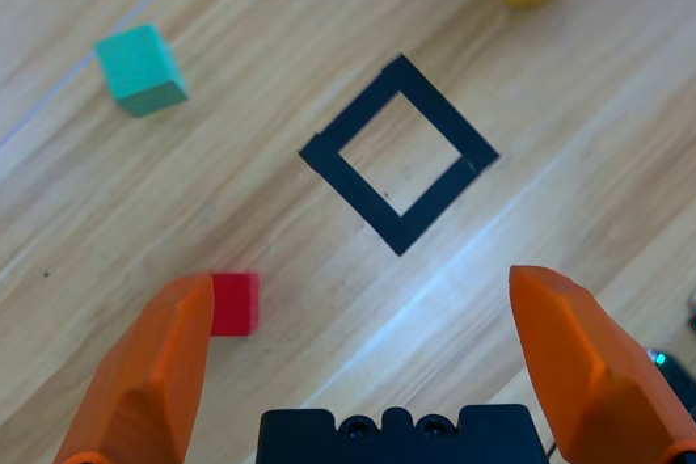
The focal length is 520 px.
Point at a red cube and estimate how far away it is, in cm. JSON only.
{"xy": [233, 303], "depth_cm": 32.5}
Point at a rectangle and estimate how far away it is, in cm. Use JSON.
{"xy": [351, 199], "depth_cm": 36.6}
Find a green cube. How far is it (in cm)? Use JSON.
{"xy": [142, 70], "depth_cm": 32.4}
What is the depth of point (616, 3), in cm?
36.5
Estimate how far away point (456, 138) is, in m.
0.37
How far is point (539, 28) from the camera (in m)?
0.36
